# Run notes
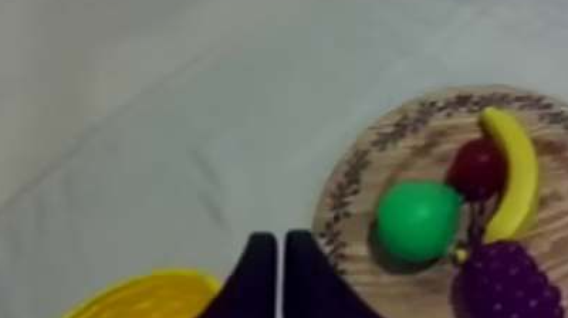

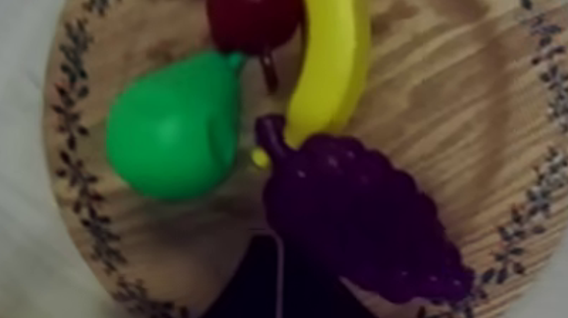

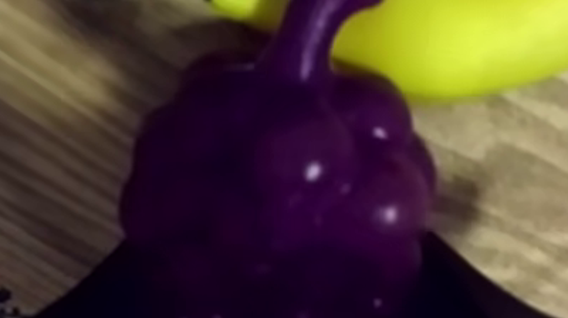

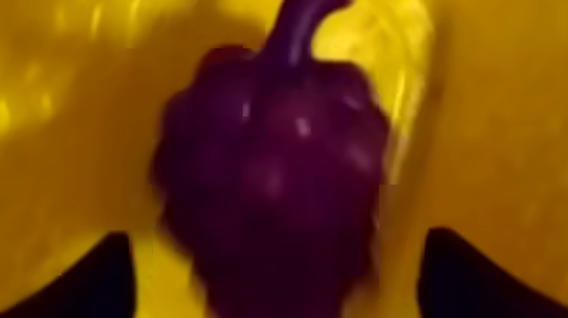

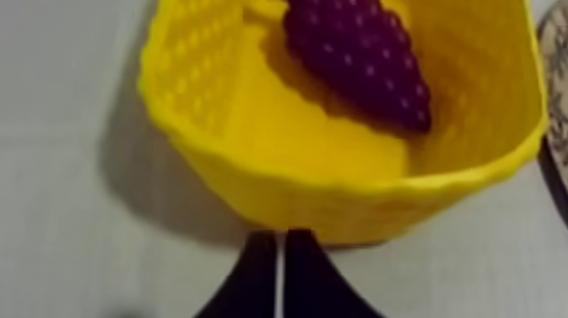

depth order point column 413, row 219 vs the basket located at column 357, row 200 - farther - Point column 413, row 219
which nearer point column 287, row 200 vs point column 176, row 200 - Point column 287, row 200
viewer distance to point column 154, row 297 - 306 mm
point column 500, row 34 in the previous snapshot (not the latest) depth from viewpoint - 182 mm
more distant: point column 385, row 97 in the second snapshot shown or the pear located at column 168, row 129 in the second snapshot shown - Point column 385, row 97 in the second snapshot shown
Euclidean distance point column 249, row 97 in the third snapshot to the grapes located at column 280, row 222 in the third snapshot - 23 mm
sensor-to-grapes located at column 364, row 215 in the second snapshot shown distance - 257 mm
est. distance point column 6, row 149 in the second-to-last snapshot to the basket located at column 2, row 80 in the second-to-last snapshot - 23 mm
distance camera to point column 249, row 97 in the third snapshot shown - 97 mm
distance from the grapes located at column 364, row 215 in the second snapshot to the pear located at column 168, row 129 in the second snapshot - 102 mm
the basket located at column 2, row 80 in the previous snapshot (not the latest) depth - 147 mm
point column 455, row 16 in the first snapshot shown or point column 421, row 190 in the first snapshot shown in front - Point column 421, row 190 in the first snapshot shown
